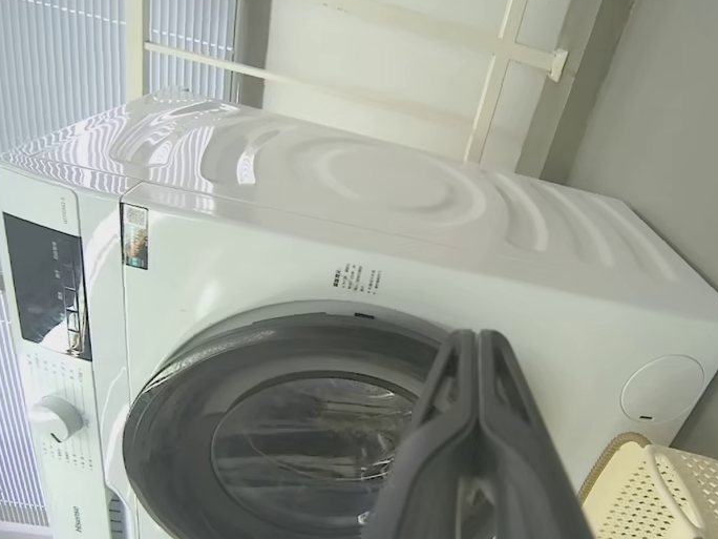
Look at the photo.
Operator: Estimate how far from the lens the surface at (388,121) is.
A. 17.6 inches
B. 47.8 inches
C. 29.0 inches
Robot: B. 47.8 inches
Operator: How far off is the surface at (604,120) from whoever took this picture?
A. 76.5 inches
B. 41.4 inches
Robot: B. 41.4 inches
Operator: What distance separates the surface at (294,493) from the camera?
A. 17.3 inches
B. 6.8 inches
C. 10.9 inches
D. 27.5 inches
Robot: D. 27.5 inches
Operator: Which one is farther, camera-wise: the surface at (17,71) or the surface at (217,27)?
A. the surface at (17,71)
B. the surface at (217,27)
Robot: A. the surface at (17,71)
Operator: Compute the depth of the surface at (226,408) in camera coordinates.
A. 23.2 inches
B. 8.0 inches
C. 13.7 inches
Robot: A. 23.2 inches
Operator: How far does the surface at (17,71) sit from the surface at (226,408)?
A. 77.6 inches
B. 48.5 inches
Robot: B. 48.5 inches
